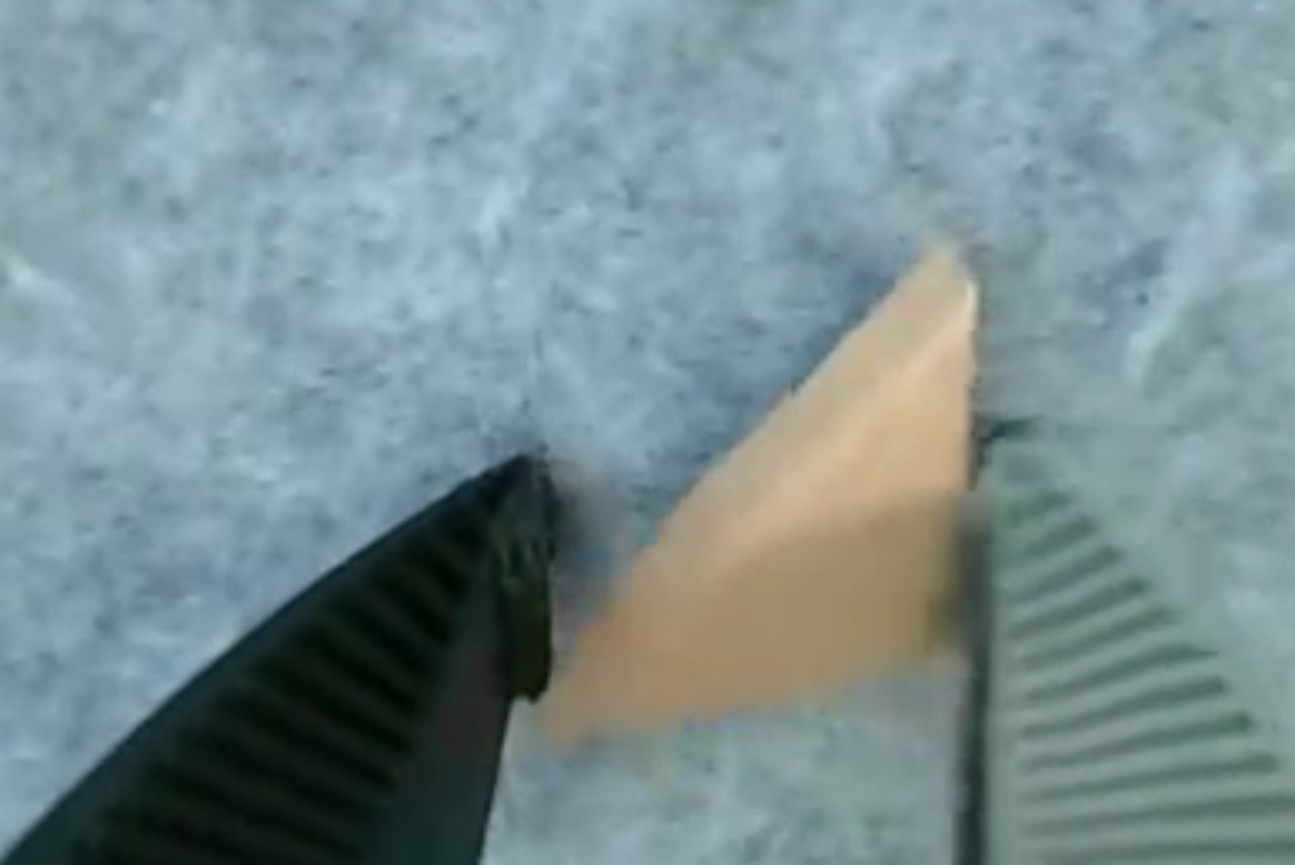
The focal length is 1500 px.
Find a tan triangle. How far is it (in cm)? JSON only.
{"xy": [789, 529], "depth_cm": 11.1}
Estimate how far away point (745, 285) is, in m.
0.109
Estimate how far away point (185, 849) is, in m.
0.086
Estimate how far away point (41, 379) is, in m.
0.105
